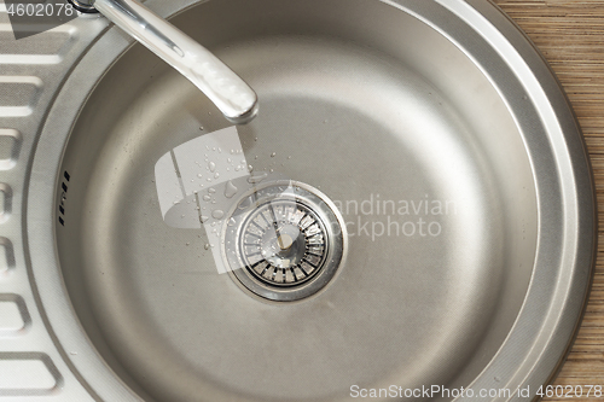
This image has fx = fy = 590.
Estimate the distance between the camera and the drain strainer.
0.535 m
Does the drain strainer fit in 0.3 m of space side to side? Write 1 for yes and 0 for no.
1
